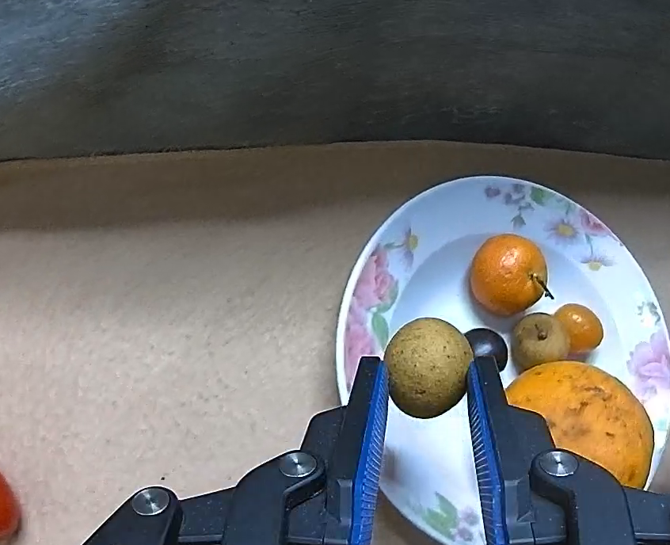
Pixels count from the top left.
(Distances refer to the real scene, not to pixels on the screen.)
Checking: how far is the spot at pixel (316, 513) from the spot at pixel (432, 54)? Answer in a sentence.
I get 0.167 metres.

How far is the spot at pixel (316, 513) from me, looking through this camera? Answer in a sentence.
I'd estimate 0.076 metres.

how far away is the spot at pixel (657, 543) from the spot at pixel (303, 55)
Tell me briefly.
Looks like 0.172 metres.

